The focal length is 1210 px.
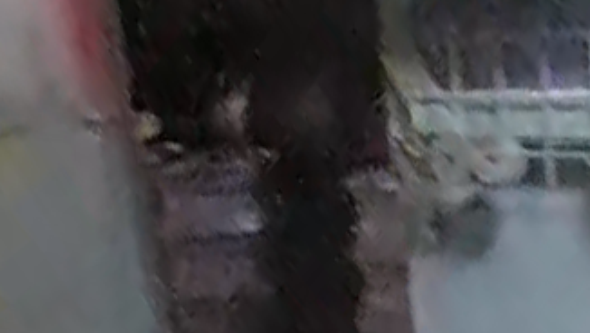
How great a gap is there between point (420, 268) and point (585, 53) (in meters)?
0.290

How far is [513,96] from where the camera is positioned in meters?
1.126

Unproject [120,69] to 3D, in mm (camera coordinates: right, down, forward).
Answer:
(-272, -151, 1946)

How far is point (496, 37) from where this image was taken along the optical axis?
1.120 metres

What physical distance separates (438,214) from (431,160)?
0.062m

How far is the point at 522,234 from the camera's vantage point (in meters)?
1.149

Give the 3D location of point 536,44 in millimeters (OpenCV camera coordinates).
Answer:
(223, -114, 1109)

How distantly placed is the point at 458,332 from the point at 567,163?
0.244m

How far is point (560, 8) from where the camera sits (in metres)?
1.095

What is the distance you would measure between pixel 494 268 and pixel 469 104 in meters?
0.166

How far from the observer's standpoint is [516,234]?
115.4cm

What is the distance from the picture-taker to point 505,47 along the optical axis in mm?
1116

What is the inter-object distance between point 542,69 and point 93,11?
885 millimetres

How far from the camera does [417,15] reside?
1.127 m

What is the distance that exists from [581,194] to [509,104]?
109mm

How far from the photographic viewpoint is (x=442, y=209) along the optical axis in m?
1.212

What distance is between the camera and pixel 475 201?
1201mm

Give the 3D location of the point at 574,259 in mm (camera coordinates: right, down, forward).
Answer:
(266, 88, 1128)
